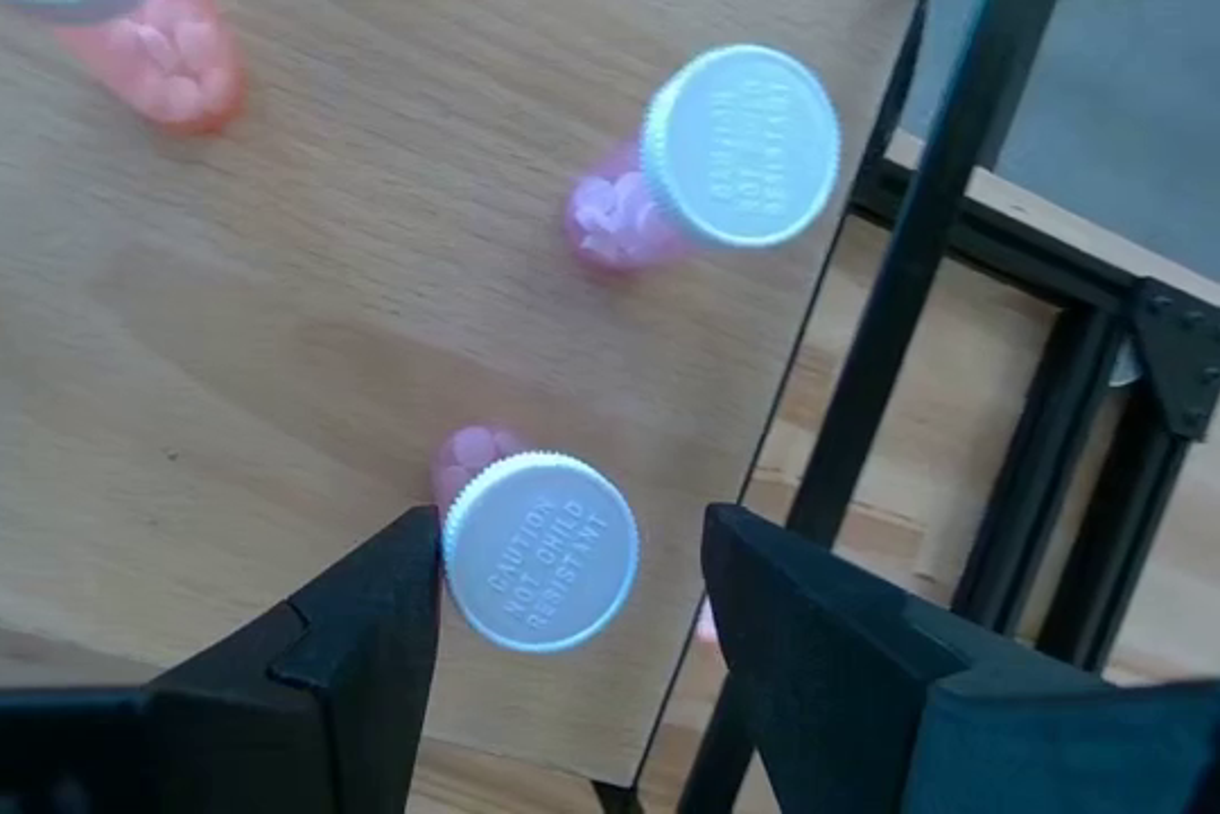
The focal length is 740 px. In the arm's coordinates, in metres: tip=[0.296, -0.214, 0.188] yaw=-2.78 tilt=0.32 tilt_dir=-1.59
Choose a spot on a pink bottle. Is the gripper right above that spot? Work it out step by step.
Pink bottle: at (538, 550)
Spot straight below the gripper: (587, 531)
Gap right in the image ≈ -0.009 m
Gap up in the image ≈ 0.000 m
Image right, in the arm's axes = (cos(yaw), sin(yaw)) = (cos(-2.78), sin(-2.78)) = (-0.935, -0.354)
Image up, in the arm's axes = (-sin(yaw), cos(yaw)) = (0.354, -0.935)
Move = gap right · image right + gap up · image up = -0.009 · (-0.935, -0.354) + 0.000 · (0.354, -0.935) = (0.008, 0.003) m
Goal = tip + move = (0.296, -0.214) + (0.008, 0.003) = (0.304, -0.211) m
Length of the move = √(0.008² + 0.003²) = 0.009 m
Lined up (within 0.02 m)? 0.009 < 0.02, so yes
